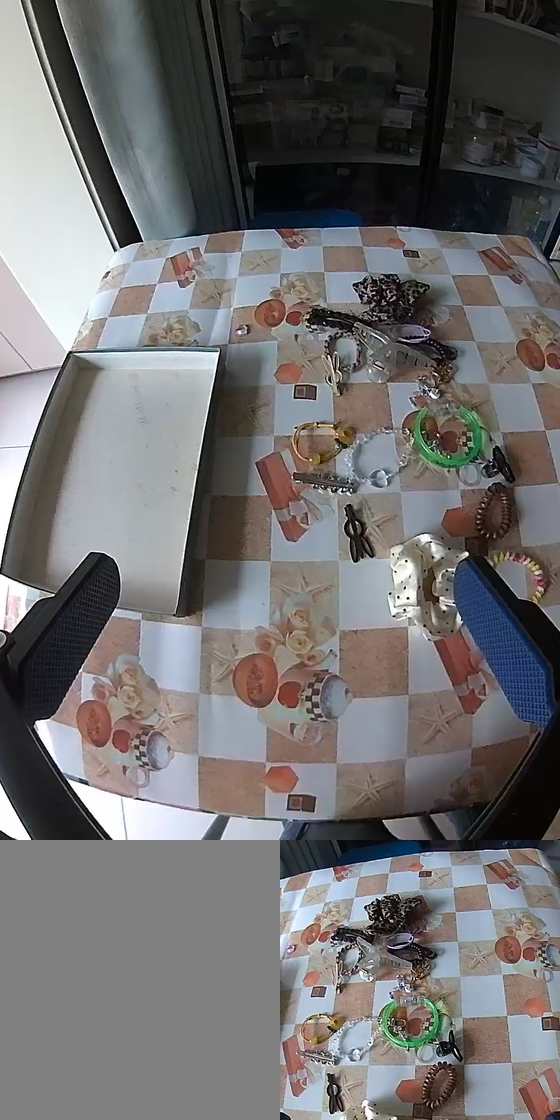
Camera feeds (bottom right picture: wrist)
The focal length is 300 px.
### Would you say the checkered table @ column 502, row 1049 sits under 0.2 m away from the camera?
No

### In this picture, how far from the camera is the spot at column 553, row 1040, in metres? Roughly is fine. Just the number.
0.36

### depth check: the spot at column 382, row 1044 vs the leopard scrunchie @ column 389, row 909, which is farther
leopard scrunchie @ column 389, row 909

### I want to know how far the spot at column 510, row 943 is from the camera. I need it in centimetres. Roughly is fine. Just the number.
45

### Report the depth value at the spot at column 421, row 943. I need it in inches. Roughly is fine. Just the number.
19

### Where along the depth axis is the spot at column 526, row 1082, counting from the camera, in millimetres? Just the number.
342

